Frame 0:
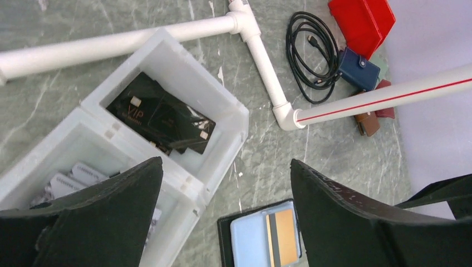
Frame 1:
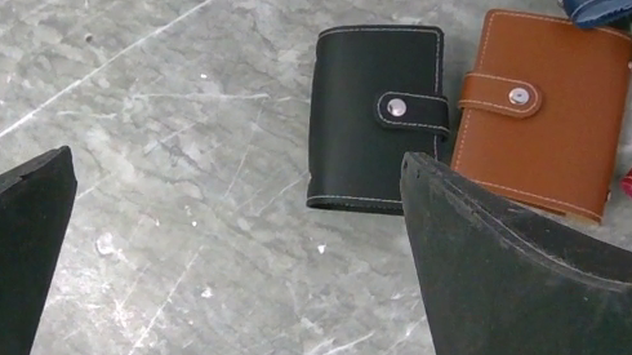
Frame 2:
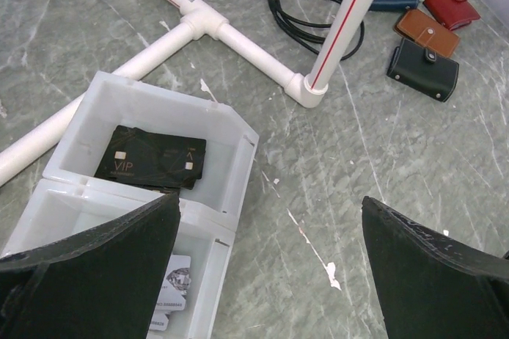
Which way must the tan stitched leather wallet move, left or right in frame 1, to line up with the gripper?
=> left
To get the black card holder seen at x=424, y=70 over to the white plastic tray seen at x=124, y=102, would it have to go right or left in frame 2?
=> left
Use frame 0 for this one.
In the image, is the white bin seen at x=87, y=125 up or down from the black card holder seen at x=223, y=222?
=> up
